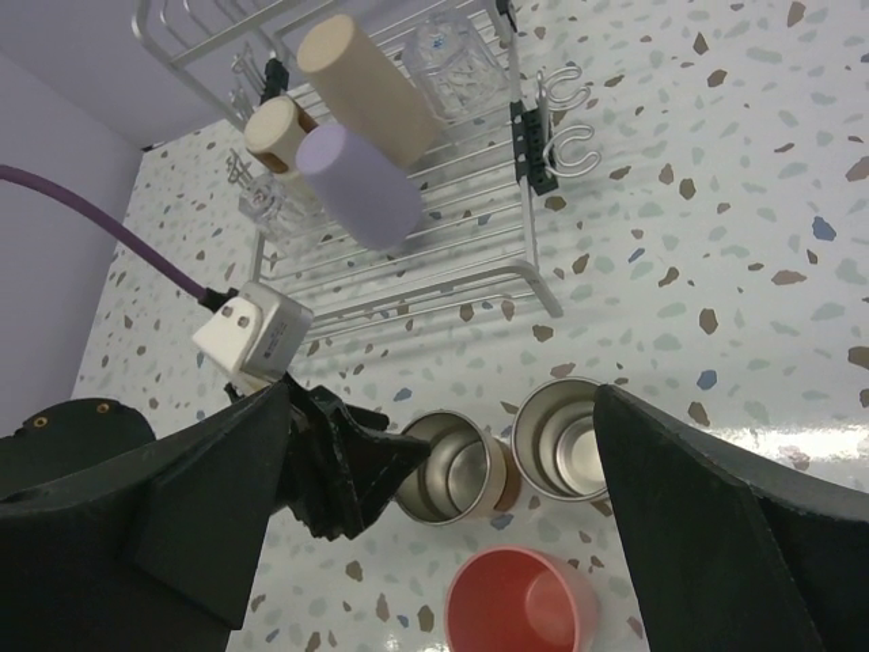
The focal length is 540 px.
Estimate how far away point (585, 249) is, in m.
0.46
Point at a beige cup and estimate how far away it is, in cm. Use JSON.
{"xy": [360, 84], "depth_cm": 45.5}
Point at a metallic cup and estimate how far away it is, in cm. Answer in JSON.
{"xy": [557, 455], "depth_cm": 40.7}
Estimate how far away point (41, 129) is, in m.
0.79
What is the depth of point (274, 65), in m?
0.64
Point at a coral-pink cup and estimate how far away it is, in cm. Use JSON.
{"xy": [513, 598], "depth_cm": 36.0}
